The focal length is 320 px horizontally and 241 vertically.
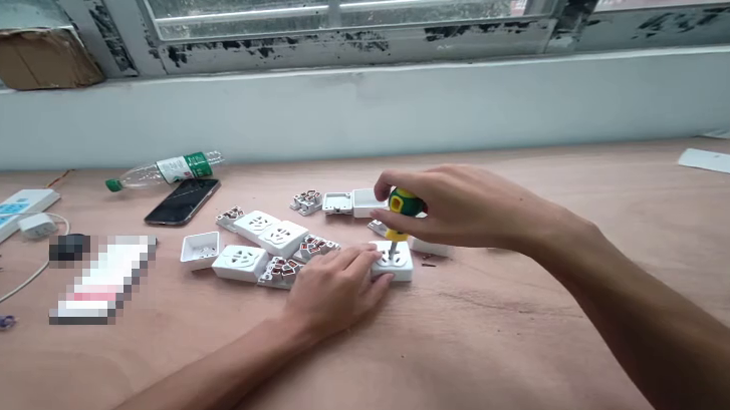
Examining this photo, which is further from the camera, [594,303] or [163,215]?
[163,215]

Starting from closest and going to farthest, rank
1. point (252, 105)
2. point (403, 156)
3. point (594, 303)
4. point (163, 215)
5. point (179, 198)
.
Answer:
1. point (594, 303)
2. point (163, 215)
3. point (179, 198)
4. point (252, 105)
5. point (403, 156)

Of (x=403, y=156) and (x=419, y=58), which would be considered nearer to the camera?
(x=419, y=58)

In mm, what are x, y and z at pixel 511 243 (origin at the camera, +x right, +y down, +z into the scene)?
(95, 34, 229)

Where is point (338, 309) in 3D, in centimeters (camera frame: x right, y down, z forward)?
(-2.6, 13.4, 30.2)

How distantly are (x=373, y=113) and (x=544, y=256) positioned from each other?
0.517 meters

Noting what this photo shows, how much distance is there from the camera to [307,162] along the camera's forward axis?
703 millimetres

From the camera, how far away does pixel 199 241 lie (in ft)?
1.349

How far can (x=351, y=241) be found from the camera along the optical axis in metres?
0.460

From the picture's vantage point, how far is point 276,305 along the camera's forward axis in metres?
0.350

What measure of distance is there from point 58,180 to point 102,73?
12.30 inches

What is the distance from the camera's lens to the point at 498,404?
27.6 cm

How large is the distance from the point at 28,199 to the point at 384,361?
703 millimetres

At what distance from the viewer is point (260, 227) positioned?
1.416 ft

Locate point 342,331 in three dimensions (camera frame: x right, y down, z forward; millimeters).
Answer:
(-24, 172, 321)

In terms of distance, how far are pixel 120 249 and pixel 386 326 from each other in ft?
1.258

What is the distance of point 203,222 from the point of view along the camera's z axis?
484mm

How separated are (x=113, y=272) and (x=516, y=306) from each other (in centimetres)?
49.2

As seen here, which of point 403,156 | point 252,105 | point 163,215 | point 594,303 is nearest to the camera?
point 594,303

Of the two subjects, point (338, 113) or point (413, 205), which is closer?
point (413, 205)

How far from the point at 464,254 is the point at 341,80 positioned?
1.483 feet

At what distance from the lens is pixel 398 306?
352 mm

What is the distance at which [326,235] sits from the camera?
0.474 m
